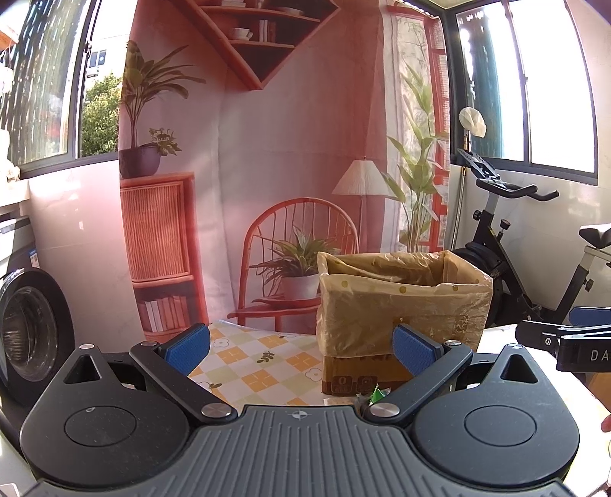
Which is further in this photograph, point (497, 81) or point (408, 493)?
point (497, 81)

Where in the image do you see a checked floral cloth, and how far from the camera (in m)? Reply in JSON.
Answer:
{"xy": [252, 363], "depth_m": 0.580}

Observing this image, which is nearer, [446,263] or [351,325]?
[351,325]

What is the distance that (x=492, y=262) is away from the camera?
116.7cm

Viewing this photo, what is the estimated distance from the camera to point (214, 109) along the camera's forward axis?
67.7 centimetres

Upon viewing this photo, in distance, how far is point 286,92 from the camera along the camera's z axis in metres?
0.738

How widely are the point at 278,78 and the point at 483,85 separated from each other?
5.214ft

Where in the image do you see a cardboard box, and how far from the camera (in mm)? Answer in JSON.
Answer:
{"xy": [401, 310], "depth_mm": 420}

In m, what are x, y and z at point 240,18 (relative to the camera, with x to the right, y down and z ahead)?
(-0.176, -0.713, 0.608)

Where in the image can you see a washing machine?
(27, 333)

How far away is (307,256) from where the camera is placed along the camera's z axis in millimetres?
918

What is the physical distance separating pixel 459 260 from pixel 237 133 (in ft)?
2.111

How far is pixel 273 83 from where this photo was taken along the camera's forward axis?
715mm

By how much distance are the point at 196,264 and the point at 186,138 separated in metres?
0.349

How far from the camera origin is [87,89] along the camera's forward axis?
83.1cm

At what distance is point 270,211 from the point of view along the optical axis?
0.826 meters

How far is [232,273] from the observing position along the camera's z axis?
834 millimetres

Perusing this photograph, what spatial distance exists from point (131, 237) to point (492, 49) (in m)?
2.268

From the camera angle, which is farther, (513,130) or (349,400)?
(513,130)

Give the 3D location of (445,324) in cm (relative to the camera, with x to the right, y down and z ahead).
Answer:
(24.2, 10.7, 42.1)
